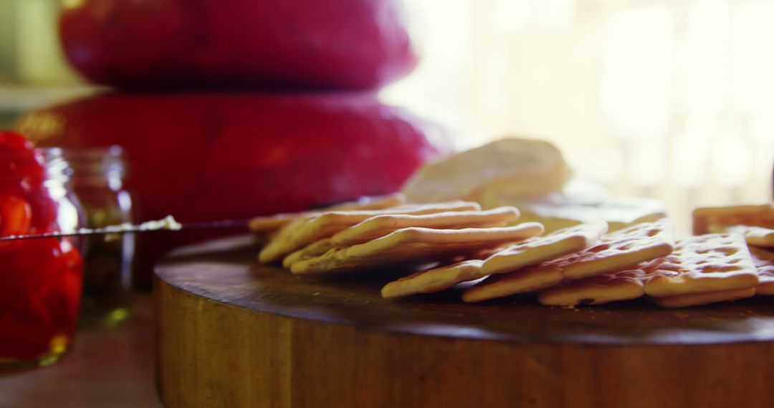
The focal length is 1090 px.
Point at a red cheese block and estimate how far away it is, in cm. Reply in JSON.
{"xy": [242, 152], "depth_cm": 61.9}
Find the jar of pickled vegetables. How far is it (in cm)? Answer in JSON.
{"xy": [103, 248], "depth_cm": 56.5}
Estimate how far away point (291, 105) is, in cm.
64.0
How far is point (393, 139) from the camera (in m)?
0.66
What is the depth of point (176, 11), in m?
0.62
